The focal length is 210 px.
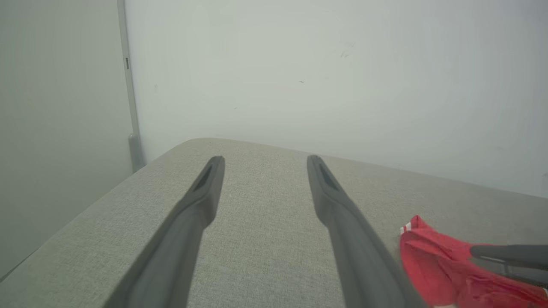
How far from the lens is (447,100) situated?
599mm

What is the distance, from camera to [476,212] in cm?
36.8

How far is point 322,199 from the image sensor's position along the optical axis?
0.269 ft

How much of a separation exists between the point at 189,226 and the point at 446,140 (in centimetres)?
80.5

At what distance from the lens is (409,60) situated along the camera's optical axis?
0.577 m

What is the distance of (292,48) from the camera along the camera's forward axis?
0.617m

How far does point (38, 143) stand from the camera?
483 mm

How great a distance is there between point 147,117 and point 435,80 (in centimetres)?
97.1

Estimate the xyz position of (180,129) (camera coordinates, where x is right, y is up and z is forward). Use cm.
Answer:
(-35.1, 6.9, 79.5)

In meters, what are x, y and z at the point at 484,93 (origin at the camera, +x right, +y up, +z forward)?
(0.603, 0.155, 0.575)

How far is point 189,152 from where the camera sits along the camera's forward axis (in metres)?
0.482

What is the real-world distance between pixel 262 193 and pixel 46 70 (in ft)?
1.937

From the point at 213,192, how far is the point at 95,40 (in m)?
0.759

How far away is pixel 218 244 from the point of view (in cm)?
26.1

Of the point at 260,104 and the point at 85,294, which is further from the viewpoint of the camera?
the point at 260,104

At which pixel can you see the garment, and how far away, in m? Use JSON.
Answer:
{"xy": [427, 261], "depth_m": 0.247}

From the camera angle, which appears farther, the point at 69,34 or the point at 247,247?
the point at 69,34

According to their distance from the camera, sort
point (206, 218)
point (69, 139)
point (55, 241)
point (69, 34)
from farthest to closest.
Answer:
point (69, 139) > point (69, 34) > point (55, 241) > point (206, 218)
